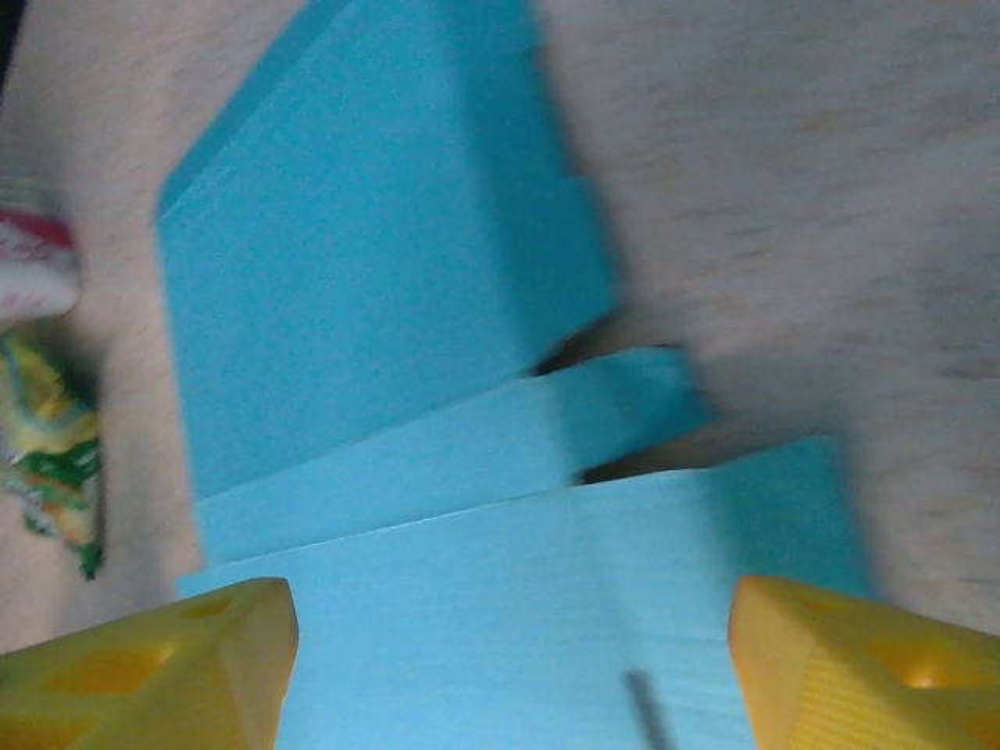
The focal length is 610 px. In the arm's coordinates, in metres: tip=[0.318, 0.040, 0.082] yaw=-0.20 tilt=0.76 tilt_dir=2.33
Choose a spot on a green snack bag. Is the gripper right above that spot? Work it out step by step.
Green snack bag: pixel (50, 430)
Where the gripper would land: (651, 530)
Error right in the picture ≈ -0.358 m
Error up in the picture ≈ -0.003 m
Picture right, in the arm's axes = (cos(yaw), sin(yaw)) = (cos(-0.20), sin(-0.20)) = (0.980, -0.199)
Picture up, in the arm's axes = (-sin(yaw), cos(yaw)) = (0.199, 0.980)
Move = error right * picture right + error up * picture up = -0.358 * (0.980, -0.199) + (-0.003) * (0.199, 0.980) = (-0.351, 0.068) m
Goal = tip + move = (0.318, 0.040) + (-0.351, 0.068) = (-0.033, 0.108) m
Distance to move = sqrt((-0.351)^2 + 0.068^2) = 0.358 m
Lined up (within 0.02 m)? 0.358 >= 0.02, so no
